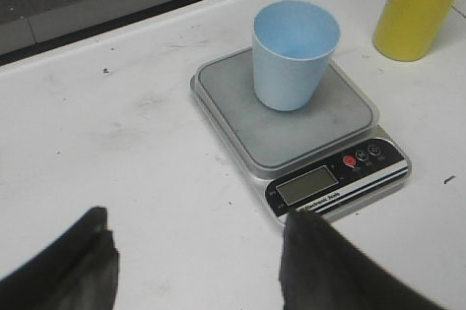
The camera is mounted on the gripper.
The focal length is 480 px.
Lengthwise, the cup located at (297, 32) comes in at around 97 millimeters.
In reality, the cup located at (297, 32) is 66 millimeters wide.
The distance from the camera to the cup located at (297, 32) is 443 millimeters.
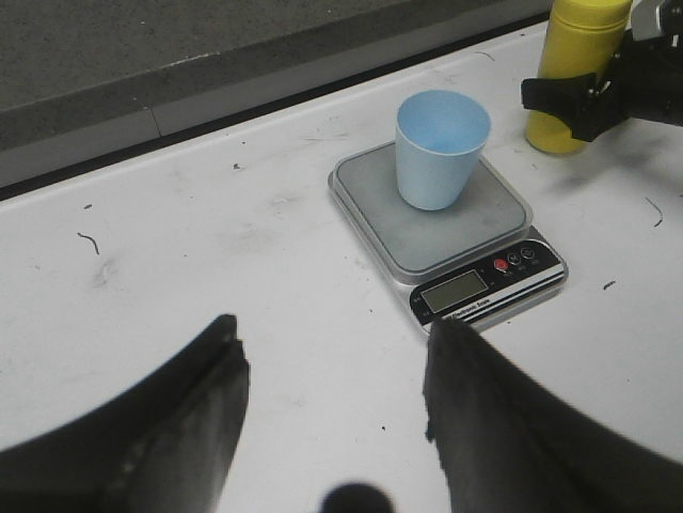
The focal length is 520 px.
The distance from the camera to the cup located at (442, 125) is 442 millimeters.
